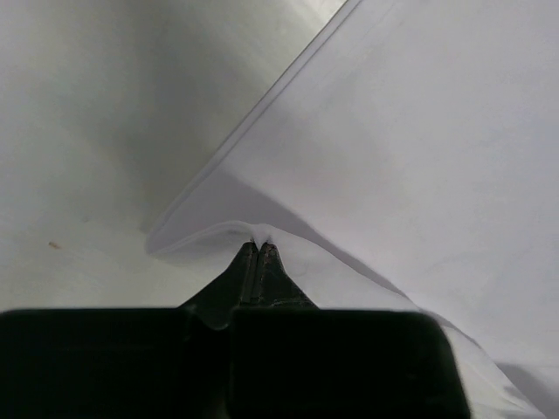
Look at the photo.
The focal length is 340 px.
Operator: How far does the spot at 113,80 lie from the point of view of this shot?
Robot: 5.6 in.
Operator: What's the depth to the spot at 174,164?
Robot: 6.7 in.
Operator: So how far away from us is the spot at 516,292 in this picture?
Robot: 10.4 in.
